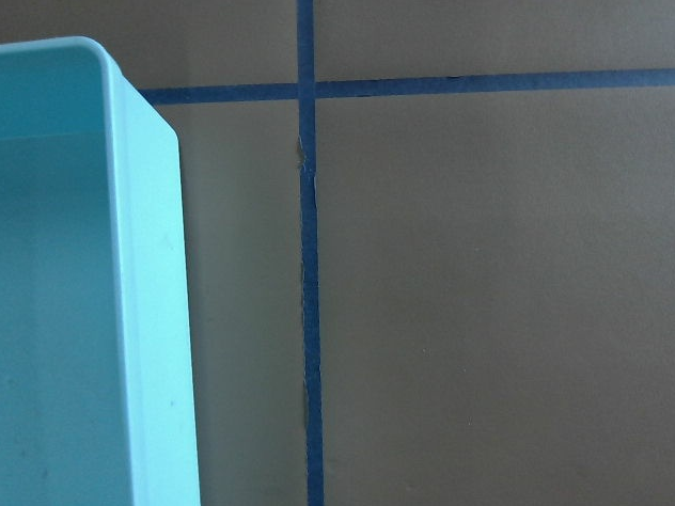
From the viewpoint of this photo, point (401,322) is 0.302 meters away.
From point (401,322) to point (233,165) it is 0.142 meters.
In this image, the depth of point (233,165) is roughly 0.306 meters.
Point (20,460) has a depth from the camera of 0.308 meters.
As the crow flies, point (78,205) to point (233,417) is 0.163 meters.
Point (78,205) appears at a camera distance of 0.307 meters.
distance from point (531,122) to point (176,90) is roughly 0.219 meters
